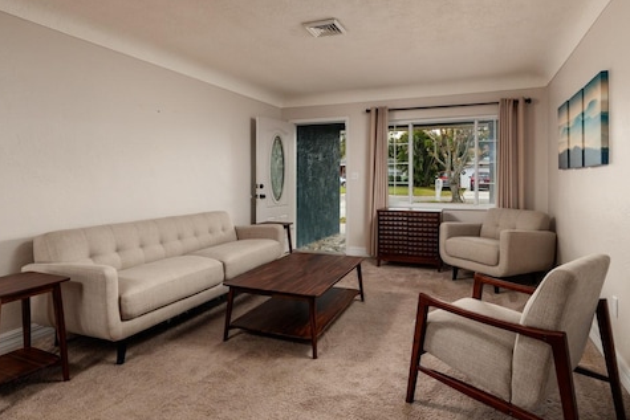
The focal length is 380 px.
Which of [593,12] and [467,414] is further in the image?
[593,12]

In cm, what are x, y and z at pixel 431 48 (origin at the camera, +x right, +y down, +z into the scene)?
(113, -157, 357)

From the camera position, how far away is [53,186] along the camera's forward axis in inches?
114

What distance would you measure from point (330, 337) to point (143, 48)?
3.04 m

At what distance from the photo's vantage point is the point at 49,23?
9.11 feet

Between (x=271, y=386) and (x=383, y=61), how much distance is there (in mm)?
3298

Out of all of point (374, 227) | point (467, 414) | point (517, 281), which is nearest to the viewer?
point (467, 414)

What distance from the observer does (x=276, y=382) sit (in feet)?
7.30

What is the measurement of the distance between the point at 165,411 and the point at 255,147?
148 inches

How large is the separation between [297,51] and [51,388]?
10.5ft

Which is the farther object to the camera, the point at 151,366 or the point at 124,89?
the point at 124,89

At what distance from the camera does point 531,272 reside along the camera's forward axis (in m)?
3.89

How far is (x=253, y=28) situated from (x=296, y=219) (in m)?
3.45

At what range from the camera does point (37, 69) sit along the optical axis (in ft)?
9.02

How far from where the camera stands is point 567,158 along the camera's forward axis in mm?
3200

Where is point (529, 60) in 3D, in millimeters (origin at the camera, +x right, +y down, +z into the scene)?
(2281, -1595, 3898)

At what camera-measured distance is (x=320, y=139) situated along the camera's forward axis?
6708 mm

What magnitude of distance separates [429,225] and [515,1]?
2.79 meters

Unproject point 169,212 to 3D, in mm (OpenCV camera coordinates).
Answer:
(-1490, 15, 3979)

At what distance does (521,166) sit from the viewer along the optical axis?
4566 mm

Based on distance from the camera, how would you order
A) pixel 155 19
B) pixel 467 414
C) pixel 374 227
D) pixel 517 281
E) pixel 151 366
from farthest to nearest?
pixel 374 227 → pixel 517 281 → pixel 155 19 → pixel 151 366 → pixel 467 414

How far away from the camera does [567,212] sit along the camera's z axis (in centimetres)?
345

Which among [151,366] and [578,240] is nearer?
[151,366]
